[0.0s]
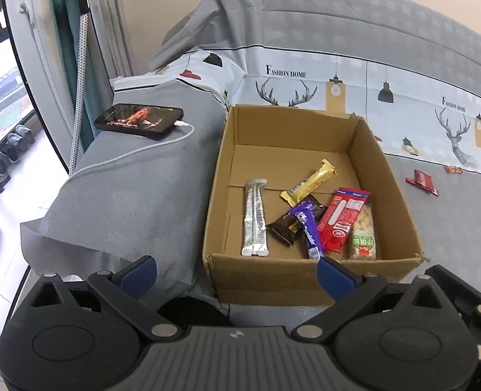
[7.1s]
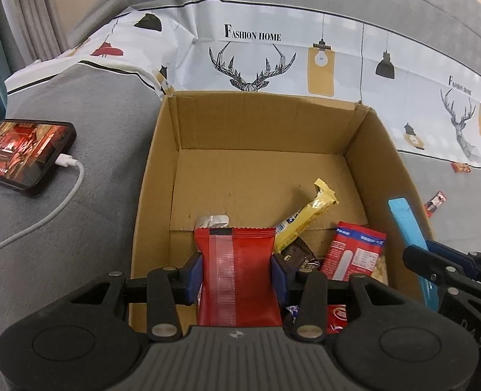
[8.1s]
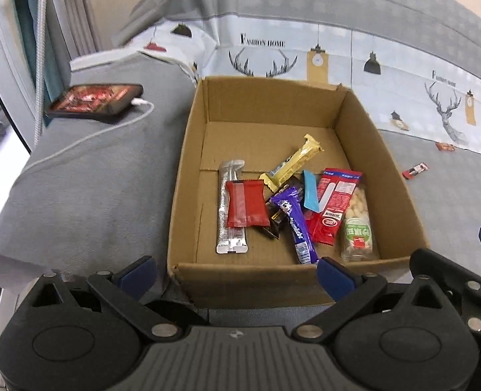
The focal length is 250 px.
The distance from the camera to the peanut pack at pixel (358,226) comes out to 31.2 cm.
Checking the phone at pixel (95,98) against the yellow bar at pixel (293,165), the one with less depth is the phone.
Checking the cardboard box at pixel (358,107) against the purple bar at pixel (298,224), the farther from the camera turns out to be the cardboard box.
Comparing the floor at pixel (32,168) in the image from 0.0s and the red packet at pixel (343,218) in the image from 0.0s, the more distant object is the floor.
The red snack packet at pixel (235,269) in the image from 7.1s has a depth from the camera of 14.5 cm.
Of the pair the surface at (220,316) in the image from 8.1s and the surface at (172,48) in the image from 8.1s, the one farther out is the surface at (172,48) in the image from 8.1s.
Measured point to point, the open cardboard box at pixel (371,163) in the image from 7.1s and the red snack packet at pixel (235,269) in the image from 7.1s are 26.6 cm apart.
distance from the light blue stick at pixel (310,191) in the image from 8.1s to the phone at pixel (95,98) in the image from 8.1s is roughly 33.9 cm
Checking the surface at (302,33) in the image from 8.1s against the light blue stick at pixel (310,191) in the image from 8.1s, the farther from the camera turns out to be the surface at (302,33) in the image from 8.1s.
